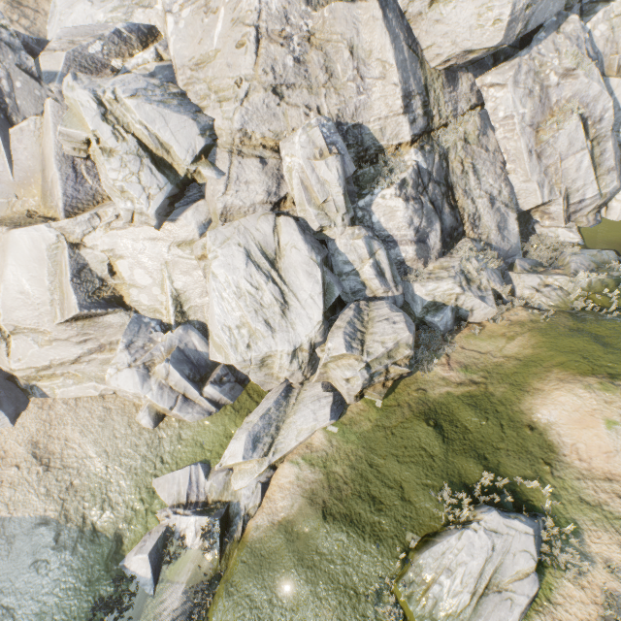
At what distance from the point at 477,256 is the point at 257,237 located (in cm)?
949

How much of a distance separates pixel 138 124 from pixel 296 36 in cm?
713

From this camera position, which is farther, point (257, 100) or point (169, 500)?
point (257, 100)

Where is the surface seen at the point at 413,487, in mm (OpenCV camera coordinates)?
(3063, 5249, 9203)

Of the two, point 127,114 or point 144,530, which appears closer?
point 144,530

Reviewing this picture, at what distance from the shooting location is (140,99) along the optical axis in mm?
11641

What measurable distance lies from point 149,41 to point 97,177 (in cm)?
647

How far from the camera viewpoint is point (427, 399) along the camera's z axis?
1116 cm

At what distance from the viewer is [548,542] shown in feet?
25.5

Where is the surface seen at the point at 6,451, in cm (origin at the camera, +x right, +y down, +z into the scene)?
(-1171, 543, 1195)

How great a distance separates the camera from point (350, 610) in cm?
779

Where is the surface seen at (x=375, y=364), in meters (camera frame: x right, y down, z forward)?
(2.27, 1.87, 10.78)

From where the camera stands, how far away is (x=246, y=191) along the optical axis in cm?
1255

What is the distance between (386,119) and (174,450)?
15.6 m

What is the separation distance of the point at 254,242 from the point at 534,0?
43.8 ft

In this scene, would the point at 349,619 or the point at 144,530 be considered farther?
the point at 144,530

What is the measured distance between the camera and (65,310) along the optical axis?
12.7 m

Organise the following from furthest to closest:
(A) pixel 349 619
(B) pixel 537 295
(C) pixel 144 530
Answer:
(B) pixel 537 295
(C) pixel 144 530
(A) pixel 349 619

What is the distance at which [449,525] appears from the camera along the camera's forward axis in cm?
826

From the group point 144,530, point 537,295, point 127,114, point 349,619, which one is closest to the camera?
point 349,619

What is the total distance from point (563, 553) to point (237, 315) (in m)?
11.4

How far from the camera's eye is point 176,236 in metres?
12.9

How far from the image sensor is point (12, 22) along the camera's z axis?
68.0 feet
